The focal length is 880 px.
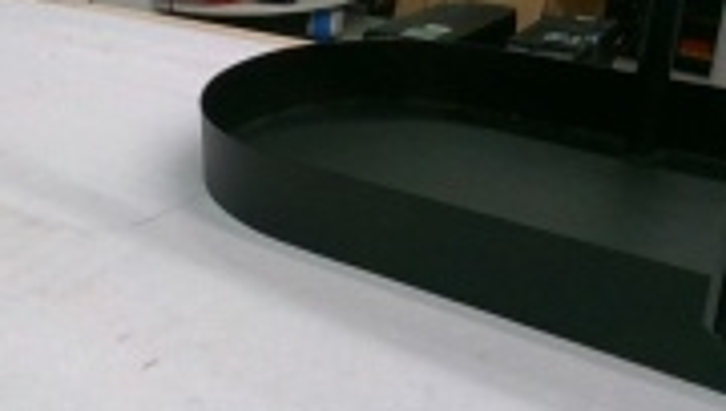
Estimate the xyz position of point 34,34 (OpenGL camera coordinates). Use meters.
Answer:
(-0.204, 0.106, -0.517)

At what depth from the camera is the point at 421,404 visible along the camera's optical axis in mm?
216

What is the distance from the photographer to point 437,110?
396 millimetres

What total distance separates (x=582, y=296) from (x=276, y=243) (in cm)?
9.8

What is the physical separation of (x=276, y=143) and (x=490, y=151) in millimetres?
86

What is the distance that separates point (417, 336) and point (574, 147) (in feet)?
0.511

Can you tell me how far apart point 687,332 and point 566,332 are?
3.0 cm

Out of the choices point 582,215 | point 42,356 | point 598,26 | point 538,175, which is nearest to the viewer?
point 42,356

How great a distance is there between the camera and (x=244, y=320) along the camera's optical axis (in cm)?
24.4

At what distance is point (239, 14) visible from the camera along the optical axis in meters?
3.036

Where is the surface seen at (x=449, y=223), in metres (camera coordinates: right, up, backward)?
(0.023, -0.005, -0.248)

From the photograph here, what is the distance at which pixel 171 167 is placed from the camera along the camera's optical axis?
338 mm

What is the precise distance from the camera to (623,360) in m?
0.238

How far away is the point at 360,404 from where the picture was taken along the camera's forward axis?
0.702 feet

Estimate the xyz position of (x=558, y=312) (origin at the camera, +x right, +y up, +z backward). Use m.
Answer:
(0.050, -0.028, -0.242)

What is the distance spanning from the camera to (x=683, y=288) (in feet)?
0.722

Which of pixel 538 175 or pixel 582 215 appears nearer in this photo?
pixel 582 215

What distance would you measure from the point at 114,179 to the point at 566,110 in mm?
188

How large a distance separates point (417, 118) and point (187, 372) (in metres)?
0.200

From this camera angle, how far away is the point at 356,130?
0.380 meters

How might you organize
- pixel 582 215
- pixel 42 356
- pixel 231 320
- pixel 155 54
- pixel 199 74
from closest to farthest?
pixel 42 356, pixel 231 320, pixel 582 215, pixel 199 74, pixel 155 54

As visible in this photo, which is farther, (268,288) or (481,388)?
(268,288)

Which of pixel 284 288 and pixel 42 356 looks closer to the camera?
pixel 42 356
